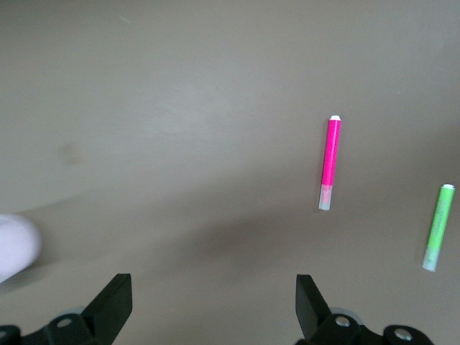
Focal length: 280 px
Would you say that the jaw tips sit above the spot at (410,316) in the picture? Yes.
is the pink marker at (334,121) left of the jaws No.
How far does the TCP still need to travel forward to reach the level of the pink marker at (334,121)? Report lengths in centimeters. 22 centimetres.
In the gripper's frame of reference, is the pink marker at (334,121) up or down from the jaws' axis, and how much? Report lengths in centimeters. 12 centimetres up.
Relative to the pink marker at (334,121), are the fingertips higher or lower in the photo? Lower.
